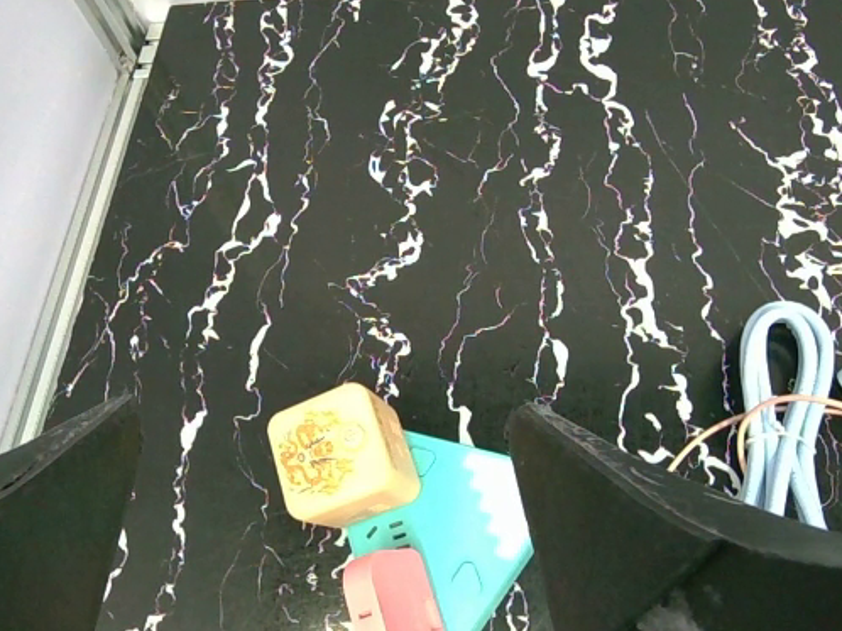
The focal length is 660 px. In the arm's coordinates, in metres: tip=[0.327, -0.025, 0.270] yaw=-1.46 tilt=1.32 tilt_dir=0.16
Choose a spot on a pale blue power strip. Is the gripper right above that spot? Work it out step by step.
Pale blue power strip: pixel (464, 521)
Spot straight below the gripper: (407, 545)
Gap right in the picture ≈ 0.030 m
Gap up in the picture ≈ 0.011 m
Picture right, in the arm's axes = (cos(yaw), sin(yaw)) = (cos(-1.46), sin(-1.46)) = (0.111, -0.994)
Picture up, in the arm's axes = (-sin(yaw), cos(yaw)) = (0.994, 0.111)
Move = gap right × picture right + gap up × picture up = 0.030 × (0.111, -0.994) + 0.011 × (0.994, 0.111) = (0.014, -0.029) m
Target = tip + move = (0.327, -0.025) + (0.014, -0.029) = (0.341, -0.054) m
Length of the move = √(0.014² + (-0.029)²) = 0.032 m
Lined up (within 0.02 m)? 0.032 ≥ 0.02, so no
